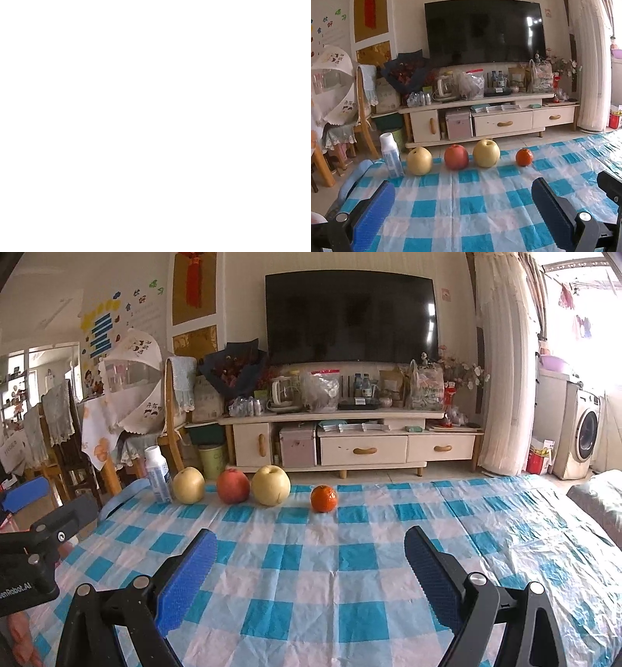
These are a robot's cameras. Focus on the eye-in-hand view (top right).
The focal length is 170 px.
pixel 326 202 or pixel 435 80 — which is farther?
pixel 435 80

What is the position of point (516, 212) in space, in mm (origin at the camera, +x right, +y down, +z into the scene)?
(106, 179, 313)

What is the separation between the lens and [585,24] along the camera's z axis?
1184 mm

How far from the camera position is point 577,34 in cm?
137.6

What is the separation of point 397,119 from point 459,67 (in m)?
0.772

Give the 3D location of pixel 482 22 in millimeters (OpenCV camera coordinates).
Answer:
(163, -1020, 1449)

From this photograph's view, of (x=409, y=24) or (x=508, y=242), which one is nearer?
(x=508, y=242)

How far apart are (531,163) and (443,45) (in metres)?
1.411

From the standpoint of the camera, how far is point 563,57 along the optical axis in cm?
164.2

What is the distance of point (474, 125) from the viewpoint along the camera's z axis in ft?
4.875

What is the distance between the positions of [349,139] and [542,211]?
61.68 inches

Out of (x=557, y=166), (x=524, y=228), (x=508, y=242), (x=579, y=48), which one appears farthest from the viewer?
(x=579, y=48)

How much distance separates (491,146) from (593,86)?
1.577m

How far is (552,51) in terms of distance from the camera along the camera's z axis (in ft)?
5.318

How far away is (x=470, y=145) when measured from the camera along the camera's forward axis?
151.0 cm

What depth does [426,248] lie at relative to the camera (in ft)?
0.802

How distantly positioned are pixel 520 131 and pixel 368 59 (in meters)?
1.712

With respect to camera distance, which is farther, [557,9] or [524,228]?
[557,9]

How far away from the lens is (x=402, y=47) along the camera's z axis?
4.903ft

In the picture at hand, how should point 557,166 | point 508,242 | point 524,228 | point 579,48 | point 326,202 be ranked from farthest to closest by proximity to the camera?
point 579,48
point 326,202
point 557,166
point 524,228
point 508,242

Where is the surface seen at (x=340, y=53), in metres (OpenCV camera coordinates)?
(-1.013, -0.607, 1.009)

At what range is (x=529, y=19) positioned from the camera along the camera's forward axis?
1.464 m

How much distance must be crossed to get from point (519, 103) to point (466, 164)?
1.202m
